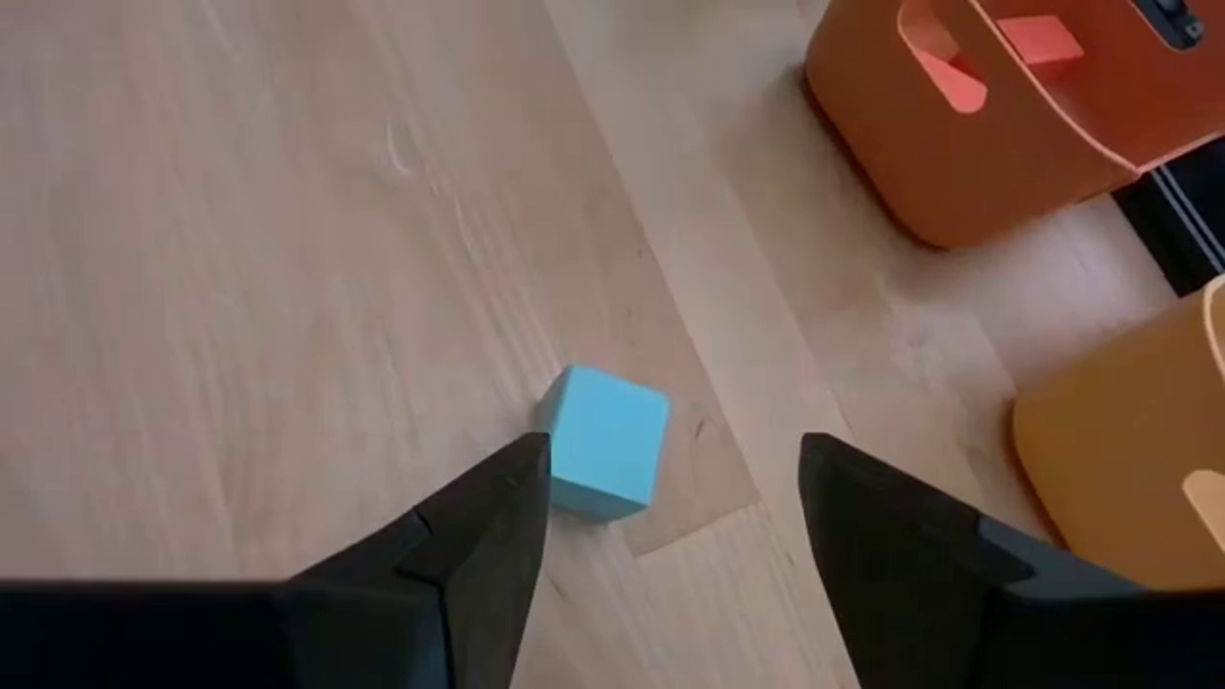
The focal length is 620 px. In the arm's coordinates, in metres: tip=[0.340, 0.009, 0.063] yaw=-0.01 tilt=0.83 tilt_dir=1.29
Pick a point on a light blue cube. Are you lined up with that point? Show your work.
Light blue cube: pixel (607, 441)
Spot straight below the gripper: (600, 507)
Offset right in the picture: about 0.001 m
Offset up in the picture: about 0.016 m
Picture right, in the arm's axes = (cos(yaw), sin(yaw)) = (cos(-0.01), sin(-0.01)) = (1.000, -0.010)
Picture up, in the arm's axes = (-sin(yaw), cos(yaw)) = (0.010, 1.000)
Move = offset right * picture right + offset up * picture up = 0.001 * (1.000, -0.010) + 0.016 * (0.010, 1.000) = (0.001, 0.016) m
Goal = tip + move = (0.340, 0.009) + (0.001, 0.016) = (0.341, 0.025) m
Distance to move = sqrt(0.001^2 + 0.016^2) = 0.016 m
Lined up (within 0.02 m)? 0.016 < 0.02, so yes
